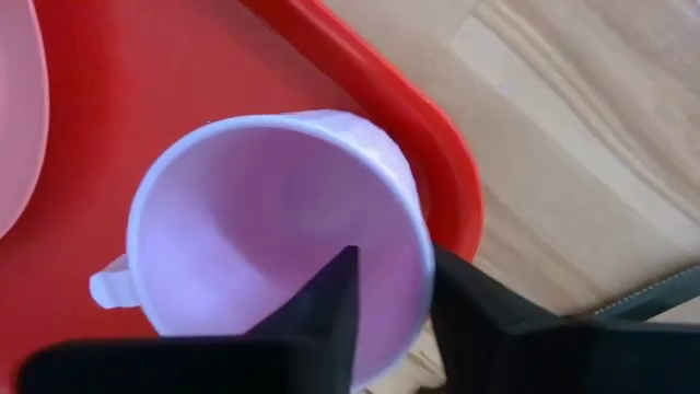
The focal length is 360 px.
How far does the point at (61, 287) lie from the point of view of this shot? 21.5 cm
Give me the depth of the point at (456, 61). 15.9 cm
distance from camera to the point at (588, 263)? 17.6 cm
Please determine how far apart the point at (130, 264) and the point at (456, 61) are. 14.8 cm
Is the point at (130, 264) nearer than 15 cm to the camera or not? yep
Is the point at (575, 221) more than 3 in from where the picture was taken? yep
